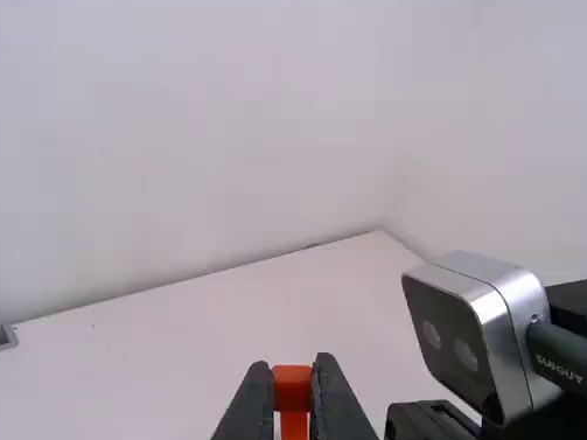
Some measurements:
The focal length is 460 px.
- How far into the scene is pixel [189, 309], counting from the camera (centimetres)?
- 61.1 cm
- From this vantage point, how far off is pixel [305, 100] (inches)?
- 26.1 in
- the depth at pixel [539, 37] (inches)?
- 31.0 in
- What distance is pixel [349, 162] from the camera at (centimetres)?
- 82.9 cm
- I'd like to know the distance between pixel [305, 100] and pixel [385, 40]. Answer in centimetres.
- 17.9 cm
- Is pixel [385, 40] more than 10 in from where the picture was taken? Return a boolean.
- true
